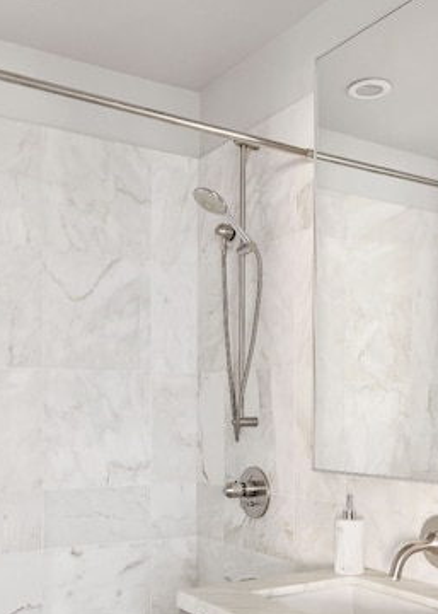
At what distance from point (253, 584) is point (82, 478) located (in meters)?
0.92

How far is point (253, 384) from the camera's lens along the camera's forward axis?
2406 millimetres

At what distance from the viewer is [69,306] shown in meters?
2.49

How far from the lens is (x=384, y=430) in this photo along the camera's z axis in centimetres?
180

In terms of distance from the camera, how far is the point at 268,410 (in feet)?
7.60

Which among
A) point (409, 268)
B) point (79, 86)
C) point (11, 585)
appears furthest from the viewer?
point (79, 86)

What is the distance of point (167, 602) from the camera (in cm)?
254

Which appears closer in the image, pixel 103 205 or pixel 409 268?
pixel 409 268

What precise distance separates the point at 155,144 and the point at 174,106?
7.2 inches

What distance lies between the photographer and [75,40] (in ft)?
8.16

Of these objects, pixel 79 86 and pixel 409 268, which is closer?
pixel 409 268

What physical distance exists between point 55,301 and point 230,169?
2.46 feet

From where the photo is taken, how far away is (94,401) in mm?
2492

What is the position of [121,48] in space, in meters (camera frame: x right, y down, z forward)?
(-0.32, -0.81, 2.55)

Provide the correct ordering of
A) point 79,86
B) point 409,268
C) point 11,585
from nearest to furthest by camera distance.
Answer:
point 409,268, point 11,585, point 79,86

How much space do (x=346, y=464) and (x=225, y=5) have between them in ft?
4.44

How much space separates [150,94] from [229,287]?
2.50 feet

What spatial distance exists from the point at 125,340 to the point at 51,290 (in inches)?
12.2

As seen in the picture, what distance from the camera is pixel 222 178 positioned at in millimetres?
2683

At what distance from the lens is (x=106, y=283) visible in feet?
8.46

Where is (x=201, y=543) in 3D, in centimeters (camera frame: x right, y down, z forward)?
(-6, 88, 261)

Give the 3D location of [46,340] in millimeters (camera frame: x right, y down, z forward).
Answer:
(-572, 120, 2427)
